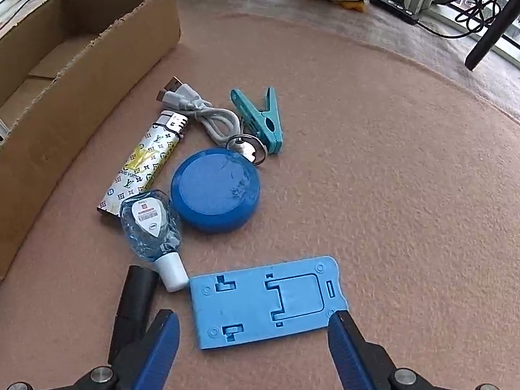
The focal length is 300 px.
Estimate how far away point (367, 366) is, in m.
0.077
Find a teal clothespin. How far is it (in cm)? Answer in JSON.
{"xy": [263, 125], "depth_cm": 16.4}
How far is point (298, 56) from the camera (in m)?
0.208
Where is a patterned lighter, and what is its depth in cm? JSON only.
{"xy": [164, 134], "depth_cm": 16.4}
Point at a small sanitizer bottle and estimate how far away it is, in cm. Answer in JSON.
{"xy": [150, 222], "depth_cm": 13.3}
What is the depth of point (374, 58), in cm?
21.0
